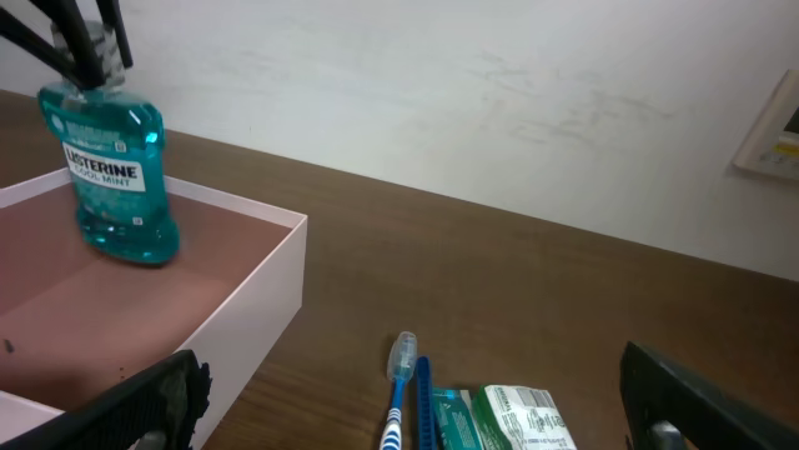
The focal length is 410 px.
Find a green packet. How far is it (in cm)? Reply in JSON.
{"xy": [451, 399], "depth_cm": 29.4}
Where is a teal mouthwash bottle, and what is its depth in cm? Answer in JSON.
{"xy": [106, 125], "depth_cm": 26.6}
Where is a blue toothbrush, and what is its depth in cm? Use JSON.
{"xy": [403, 350], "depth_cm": 31.1}
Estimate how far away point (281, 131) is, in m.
0.641
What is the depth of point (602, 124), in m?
0.542
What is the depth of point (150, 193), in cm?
30.7
